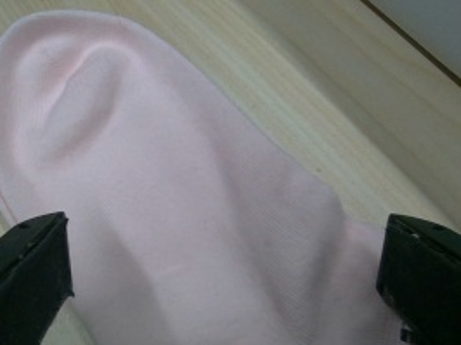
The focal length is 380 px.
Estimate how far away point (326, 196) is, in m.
0.121
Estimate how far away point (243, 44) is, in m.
0.150
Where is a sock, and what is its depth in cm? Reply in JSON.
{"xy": [172, 226], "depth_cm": 12.4}
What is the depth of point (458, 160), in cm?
12.6
